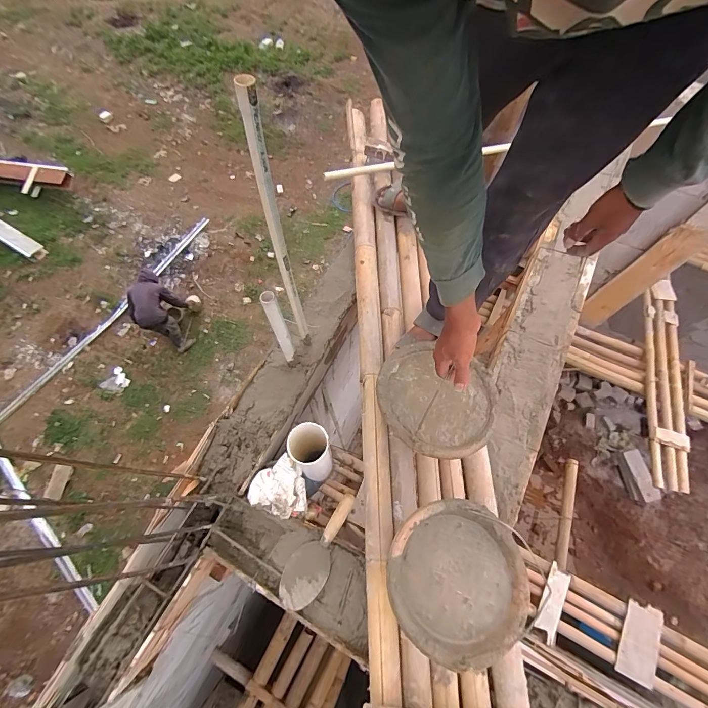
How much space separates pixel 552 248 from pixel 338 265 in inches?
29.09

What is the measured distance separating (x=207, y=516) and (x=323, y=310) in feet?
2.236

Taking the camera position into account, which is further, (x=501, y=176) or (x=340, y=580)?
(x=340, y=580)

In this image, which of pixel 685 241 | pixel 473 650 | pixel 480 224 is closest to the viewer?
pixel 480 224

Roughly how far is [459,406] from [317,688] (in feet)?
6.471

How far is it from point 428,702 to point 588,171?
3.135 feet

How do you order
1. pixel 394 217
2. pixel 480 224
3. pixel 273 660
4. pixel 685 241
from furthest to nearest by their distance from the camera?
pixel 685 241
pixel 273 660
pixel 394 217
pixel 480 224

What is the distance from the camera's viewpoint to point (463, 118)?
1.153 feet

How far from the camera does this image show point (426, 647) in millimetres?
574

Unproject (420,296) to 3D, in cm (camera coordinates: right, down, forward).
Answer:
(20.1, -17.4, 107.5)

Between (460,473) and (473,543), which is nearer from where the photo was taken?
(473,543)

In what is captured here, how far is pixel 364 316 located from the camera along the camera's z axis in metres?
1.006

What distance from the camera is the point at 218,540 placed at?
2.911 feet

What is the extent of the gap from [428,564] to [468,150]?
66.8cm

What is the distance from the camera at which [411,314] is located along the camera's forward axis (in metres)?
1.058

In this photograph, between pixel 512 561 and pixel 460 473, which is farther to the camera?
pixel 460 473

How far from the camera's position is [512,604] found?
633mm

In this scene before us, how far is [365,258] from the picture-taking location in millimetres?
1093

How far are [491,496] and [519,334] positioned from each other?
497 millimetres

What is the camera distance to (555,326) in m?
1.101

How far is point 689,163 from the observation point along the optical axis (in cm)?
38.9

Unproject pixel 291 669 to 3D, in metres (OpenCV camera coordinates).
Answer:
(-0.324, 1.626, 1.829)

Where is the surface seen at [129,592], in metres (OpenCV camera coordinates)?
(-0.523, 0.556, 0.828)
